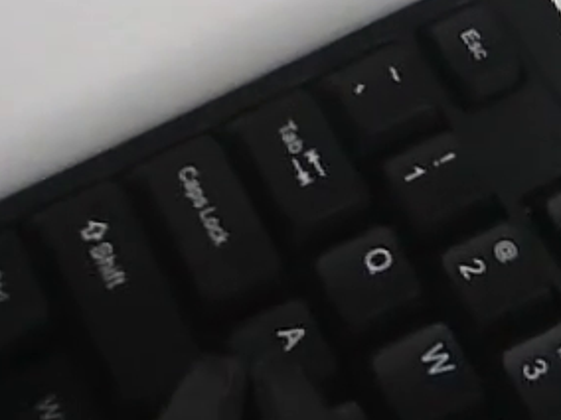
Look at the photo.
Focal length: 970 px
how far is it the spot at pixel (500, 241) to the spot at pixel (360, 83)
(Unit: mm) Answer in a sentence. The 3D distance between the spot at pixel (500, 241) and the spot at pixel (360, 83) comes to 37 mm.
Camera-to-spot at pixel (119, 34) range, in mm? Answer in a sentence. Judging by eye, the spot at pixel (119, 34) is 198 mm from the camera.
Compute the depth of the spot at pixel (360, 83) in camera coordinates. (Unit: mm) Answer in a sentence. The distance from the camera to the spot at pixel (360, 83) is 175 mm.
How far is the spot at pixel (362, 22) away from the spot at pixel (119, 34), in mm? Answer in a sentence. Going straight from the spot at pixel (362, 22) to the spot at pixel (119, 34) covers 50 mm.
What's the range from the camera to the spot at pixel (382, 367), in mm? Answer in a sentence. The distance from the camera to the spot at pixel (382, 367) is 158 mm.
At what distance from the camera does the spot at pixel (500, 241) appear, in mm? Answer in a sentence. Relative to the camera, the spot at pixel (500, 241) sits at a depth of 166 mm.
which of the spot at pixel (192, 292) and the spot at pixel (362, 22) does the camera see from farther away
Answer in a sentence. Between the spot at pixel (192, 292) and the spot at pixel (362, 22), the one lying at greater depth is the spot at pixel (362, 22).
